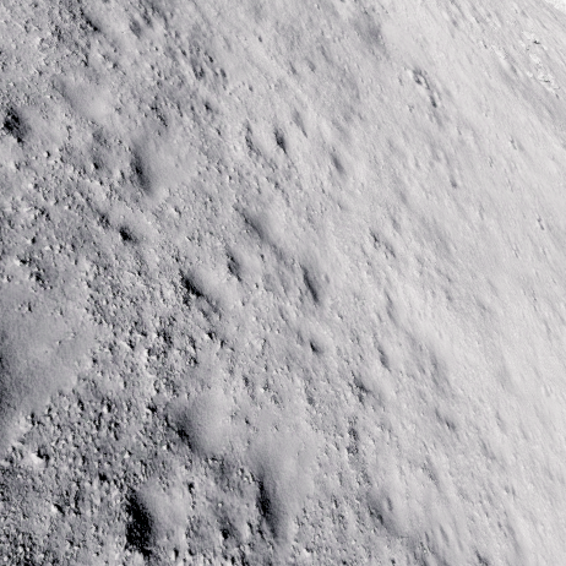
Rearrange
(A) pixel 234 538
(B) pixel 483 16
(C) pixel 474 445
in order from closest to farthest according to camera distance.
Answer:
1. (A) pixel 234 538
2. (C) pixel 474 445
3. (B) pixel 483 16

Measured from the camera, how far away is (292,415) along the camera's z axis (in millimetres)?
7060

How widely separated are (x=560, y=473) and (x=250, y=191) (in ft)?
36.3

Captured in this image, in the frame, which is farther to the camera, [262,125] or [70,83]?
[262,125]

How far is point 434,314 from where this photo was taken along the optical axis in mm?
10824

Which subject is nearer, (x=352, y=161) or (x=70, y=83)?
(x=70, y=83)

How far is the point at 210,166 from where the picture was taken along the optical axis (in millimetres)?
7974

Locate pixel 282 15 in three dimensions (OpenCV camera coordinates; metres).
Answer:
(-0.02, -8.93, 12.15)

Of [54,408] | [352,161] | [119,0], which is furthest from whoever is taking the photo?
[352,161]

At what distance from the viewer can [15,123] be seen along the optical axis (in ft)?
18.6

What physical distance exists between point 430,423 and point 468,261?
5.73 metres

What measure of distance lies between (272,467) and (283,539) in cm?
94

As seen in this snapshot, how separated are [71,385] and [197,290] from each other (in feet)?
7.74

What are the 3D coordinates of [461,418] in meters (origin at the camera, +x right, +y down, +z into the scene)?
(4.30, 3.20, 9.96)

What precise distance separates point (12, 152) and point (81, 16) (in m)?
3.82

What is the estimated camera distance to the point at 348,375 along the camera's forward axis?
827 cm

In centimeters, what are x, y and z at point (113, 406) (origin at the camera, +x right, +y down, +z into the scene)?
(-222, 157, 529)

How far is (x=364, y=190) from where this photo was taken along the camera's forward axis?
11.1m

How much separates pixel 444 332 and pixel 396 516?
479 cm

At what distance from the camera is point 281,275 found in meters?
8.12

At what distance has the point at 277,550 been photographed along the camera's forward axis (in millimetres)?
6073

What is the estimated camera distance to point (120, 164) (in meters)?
6.62
